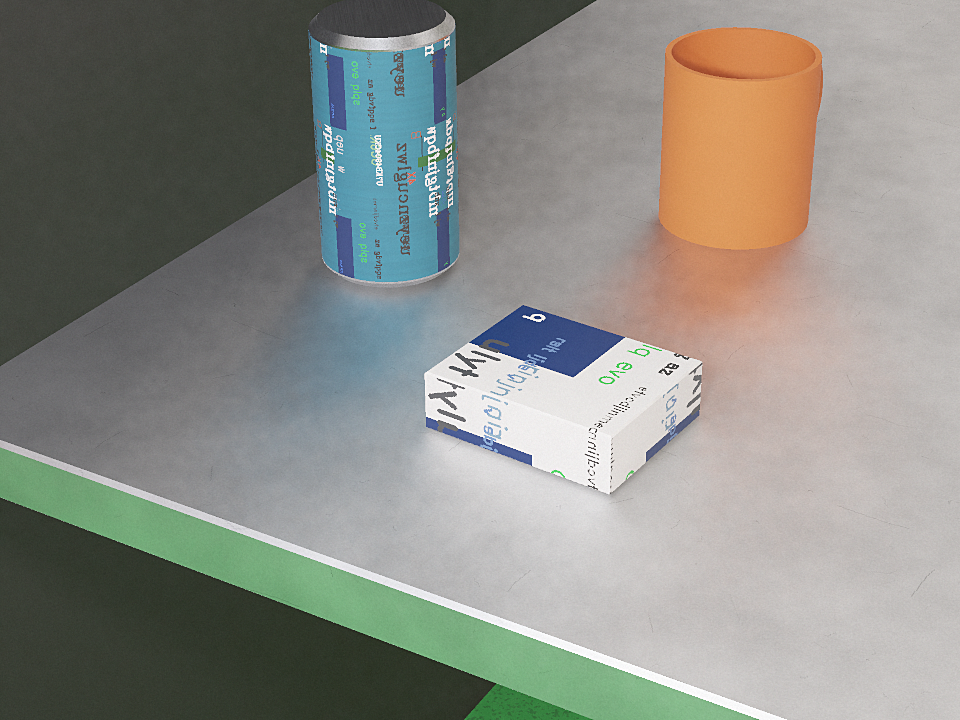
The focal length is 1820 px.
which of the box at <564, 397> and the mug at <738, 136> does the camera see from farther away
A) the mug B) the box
A)
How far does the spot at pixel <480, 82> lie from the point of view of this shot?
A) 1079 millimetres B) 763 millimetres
A)
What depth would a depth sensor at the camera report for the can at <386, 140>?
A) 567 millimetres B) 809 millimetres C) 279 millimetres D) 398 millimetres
B)
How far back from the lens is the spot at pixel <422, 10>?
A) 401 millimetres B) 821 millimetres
B)
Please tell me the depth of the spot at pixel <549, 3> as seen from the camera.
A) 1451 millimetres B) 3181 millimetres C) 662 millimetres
A)
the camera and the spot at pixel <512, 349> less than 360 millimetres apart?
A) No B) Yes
A)
